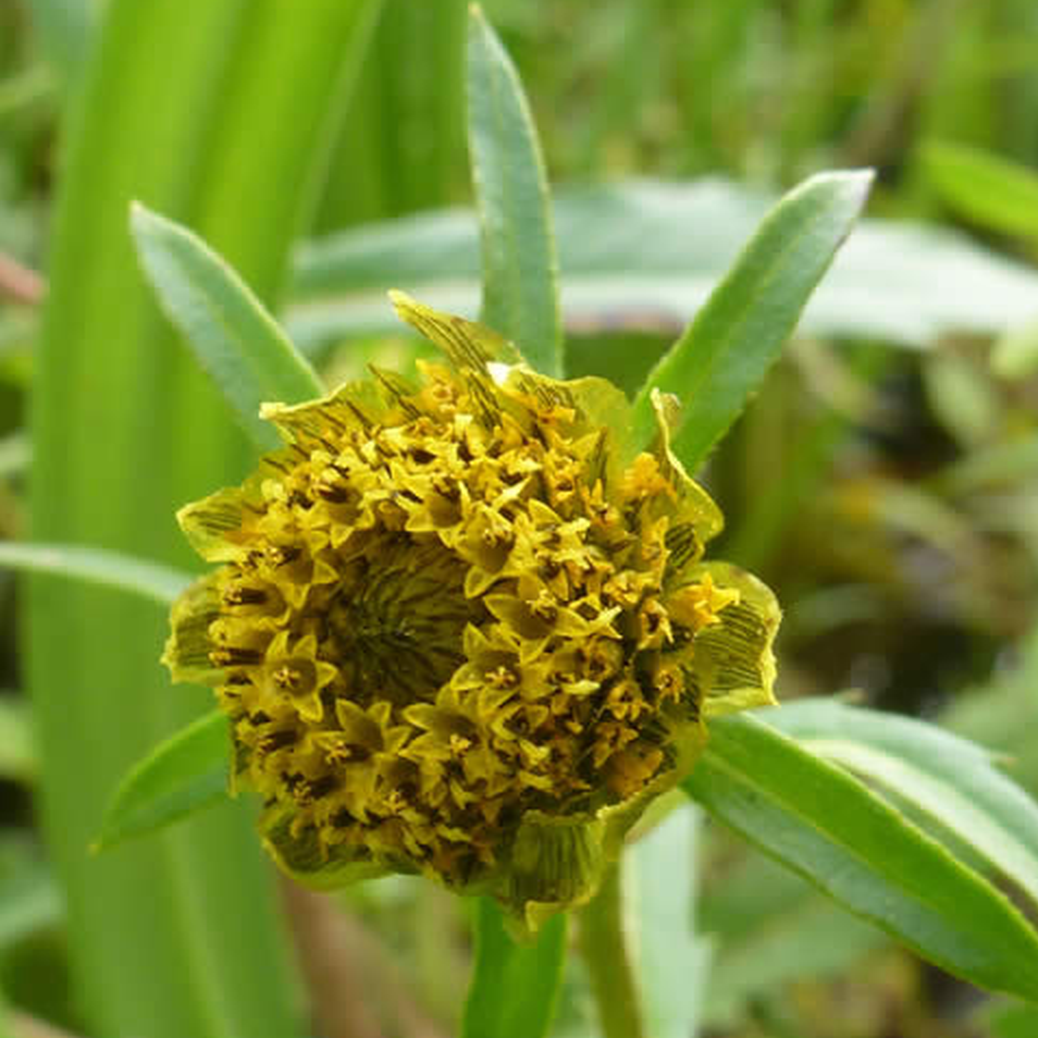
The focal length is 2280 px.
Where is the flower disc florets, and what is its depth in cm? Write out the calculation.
Position in the image: (466, 627)
Endpoints: (175, 623), (771, 627)
Apparent span = sqrt((771 - 175)**2 + (627 - 623)**2) = 596 px
True span ~ 1.9 cm
Distance from the camera = focal length * true span / apparent span = 2280 * 1.9 / 596 = 7.3 cm
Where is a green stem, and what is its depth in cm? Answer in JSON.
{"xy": [619, 1026], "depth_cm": 8.4}
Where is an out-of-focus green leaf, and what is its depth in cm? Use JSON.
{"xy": [671, 270], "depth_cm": 12.3}
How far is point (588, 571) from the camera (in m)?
0.07
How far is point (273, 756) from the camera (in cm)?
7.1
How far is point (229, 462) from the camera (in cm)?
11.7
